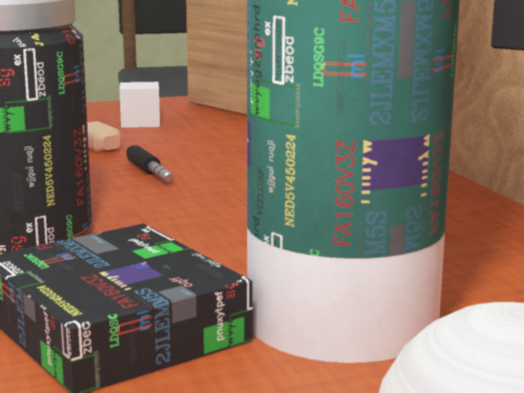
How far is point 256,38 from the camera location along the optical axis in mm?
330

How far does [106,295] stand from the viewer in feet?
1.098

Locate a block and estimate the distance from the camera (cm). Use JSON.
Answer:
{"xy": [139, 104], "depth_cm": 70.6}

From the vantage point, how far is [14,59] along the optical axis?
413 millimetres

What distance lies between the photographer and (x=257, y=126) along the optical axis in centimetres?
33.9

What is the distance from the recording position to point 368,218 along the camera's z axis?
1.072 feet

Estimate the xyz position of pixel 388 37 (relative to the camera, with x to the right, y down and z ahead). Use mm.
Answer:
(41, -52, 310)

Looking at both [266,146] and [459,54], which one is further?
[459,54]

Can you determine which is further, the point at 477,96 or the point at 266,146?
the point at 477,96

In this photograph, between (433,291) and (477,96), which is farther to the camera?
(477,96)

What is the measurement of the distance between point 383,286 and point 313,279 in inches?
0.98

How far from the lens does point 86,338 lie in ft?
1.030

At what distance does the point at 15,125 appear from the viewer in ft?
1.380

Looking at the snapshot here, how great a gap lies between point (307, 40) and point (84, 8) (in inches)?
145.64

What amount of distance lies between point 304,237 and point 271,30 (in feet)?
0.237

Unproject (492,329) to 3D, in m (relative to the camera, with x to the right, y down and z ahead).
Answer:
(0.052, 0.030, 0.215)

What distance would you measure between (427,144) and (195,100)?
0.475 meters

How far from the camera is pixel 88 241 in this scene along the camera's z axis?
390 millimetres
